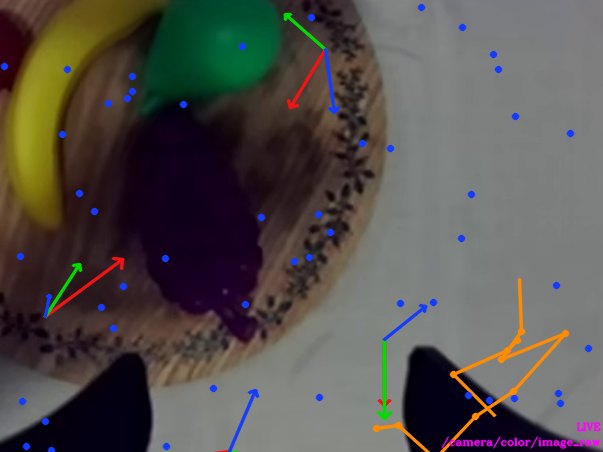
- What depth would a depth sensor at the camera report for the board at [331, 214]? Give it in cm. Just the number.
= 33.2
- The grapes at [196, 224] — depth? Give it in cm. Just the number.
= 27.0
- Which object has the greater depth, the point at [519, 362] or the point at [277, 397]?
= point at [519, 362]
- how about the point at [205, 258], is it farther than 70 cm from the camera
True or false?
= False.
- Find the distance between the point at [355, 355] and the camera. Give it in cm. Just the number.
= 36.1
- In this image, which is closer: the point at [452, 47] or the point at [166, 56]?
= point at [166, 56]
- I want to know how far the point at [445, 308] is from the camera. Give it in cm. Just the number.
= 37.7
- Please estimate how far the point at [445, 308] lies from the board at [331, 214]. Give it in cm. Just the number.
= 11.4
